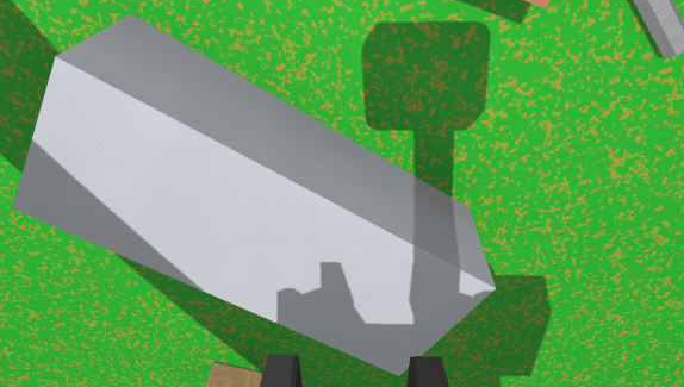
For my depth test, please say which of the spot at pixel (391,270) and the spot at pixel (578,251) is the farther object.
spot at pixel (578,251)
What's the depth of the block @ (247,198) in this frame in centimeters? Number only.
14.6
The spot at pixel (626,278) vs the spot at pixel (247,344): is the first one nearer the camera? (Y/N)
Y
What's nearer the camera in this picture, the spot at pixel (628,360) or the spot at pixel (398,336)?
spot at pixel (398,336)
